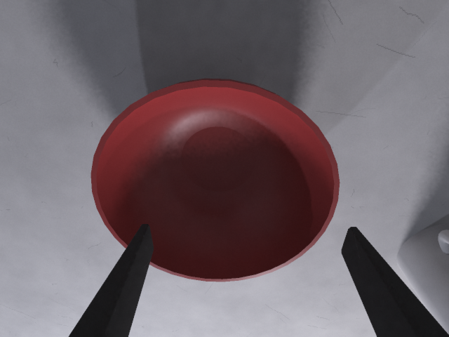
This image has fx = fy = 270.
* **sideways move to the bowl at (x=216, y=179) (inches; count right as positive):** -0.7
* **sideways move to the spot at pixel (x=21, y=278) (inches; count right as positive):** -9.0
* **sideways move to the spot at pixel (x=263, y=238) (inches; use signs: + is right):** +0.7
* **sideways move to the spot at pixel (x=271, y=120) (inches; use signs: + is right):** +0.7
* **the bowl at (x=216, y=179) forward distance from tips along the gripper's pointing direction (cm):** 8.6
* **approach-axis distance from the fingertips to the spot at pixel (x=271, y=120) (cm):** 7.2
